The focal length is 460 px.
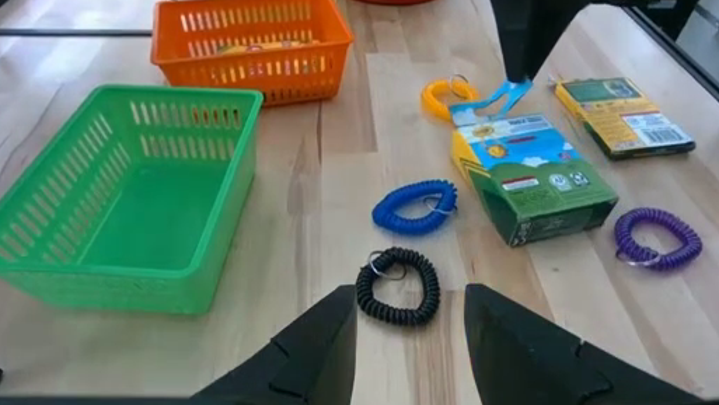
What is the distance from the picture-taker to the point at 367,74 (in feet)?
1.42

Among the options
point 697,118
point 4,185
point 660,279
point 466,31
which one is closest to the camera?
point 660,279

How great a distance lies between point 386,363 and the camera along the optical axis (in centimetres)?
23.3

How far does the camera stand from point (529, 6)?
0.967 feet

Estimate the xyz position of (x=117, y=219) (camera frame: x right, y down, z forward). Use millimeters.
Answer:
(-157, 11, 298)

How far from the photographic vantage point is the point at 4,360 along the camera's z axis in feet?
0.77

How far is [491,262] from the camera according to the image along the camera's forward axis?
0.28 m

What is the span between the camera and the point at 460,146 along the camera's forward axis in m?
0.33

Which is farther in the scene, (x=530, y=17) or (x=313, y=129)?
(x=313, y=129)

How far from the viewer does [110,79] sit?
425mm

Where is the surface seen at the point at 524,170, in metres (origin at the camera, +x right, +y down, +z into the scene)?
(0.110, -0.021, 0.299)

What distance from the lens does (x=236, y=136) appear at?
0.32 meters

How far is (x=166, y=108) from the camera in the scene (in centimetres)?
31.4

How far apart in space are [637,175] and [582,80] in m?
0.14

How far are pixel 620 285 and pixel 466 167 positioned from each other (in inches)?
4.90

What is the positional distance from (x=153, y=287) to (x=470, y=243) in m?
0.18

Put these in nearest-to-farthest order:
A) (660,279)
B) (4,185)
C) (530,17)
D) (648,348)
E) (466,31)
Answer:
(648,348) < (660,279) < (530,17) < (4,185) < (466,31)

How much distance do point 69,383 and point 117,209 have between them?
117 millimetres

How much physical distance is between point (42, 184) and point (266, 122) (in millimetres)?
169

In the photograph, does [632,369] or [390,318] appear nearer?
[632,369]

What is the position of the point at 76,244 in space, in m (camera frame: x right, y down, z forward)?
(-0.169, 0.025, 0.274)

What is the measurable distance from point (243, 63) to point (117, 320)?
20.3 cm

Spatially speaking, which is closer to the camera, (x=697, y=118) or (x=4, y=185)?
(x=4, y=185)
